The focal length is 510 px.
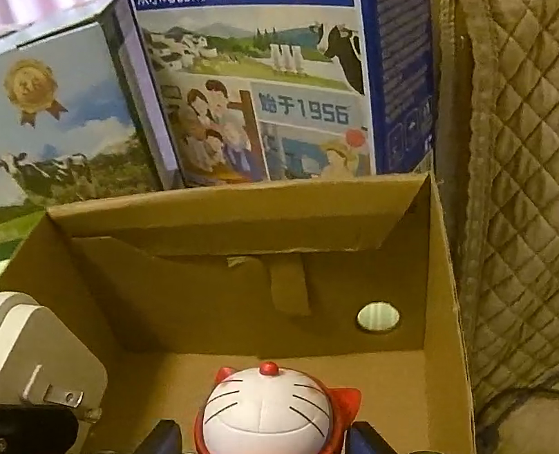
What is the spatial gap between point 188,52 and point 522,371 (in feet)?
1.702

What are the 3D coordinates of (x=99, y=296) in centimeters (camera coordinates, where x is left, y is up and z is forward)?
(11.4, -4.2, 31.4)

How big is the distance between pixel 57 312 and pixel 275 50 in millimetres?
221

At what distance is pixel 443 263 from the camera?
19.9 cm

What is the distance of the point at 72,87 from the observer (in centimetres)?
37.6

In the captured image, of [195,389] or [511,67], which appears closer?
[195,389]

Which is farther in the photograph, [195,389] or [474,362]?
[474,362]

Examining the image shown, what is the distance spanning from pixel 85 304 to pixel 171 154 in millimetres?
213

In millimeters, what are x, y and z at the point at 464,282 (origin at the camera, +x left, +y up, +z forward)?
(-185, -51, 492)

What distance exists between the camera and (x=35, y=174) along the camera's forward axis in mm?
420

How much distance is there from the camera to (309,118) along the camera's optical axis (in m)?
0.362

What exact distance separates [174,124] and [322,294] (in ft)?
0.817

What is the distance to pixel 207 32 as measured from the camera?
36.9cm

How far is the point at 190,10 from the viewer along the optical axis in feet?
1.198

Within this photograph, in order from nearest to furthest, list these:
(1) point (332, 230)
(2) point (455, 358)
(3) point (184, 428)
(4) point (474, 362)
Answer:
(2) point (455, 358)
(1) point (332, 230)
(3) point (184, 428)
(4) point (474, 362)

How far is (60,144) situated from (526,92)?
394 millimetres

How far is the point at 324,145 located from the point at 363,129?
1.52 inches

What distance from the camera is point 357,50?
305 millimetres

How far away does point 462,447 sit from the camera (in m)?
0.144

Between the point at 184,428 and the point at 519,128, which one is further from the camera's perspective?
the point at 519,128

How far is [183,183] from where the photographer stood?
512 millimetres

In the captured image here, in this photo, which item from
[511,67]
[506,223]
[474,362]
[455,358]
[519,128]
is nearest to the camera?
[455,358]

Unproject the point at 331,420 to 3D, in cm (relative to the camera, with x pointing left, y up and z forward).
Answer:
(-1.4, -5.0, 12.7)
